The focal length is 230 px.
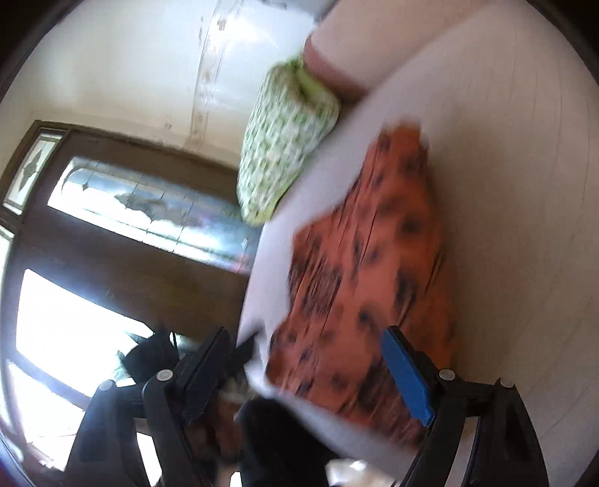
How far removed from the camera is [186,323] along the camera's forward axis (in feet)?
3.384

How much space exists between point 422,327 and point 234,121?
1.301 meters

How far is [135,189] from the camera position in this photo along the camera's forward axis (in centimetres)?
100.8

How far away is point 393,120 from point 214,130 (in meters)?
1.151

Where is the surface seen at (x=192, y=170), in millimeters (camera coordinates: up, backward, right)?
(550, -1184, -654)

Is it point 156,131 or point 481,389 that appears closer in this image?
point 481,389

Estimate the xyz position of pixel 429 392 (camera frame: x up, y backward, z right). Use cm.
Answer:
(-4.5, -6.2, 4.4)

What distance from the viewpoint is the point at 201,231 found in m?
1.180

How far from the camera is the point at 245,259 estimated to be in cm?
126.4

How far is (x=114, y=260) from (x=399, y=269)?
4.148 feet

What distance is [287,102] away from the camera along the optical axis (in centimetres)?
49.3

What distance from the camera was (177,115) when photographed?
982 millimetres

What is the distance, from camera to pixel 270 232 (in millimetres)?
770

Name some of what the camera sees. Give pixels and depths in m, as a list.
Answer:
- garment (374, 277): 0.169 m

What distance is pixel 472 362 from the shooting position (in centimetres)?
12.2

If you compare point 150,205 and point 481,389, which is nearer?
point 481,389

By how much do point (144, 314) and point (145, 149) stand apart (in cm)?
97.5

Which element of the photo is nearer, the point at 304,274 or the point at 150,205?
the point at 304,274
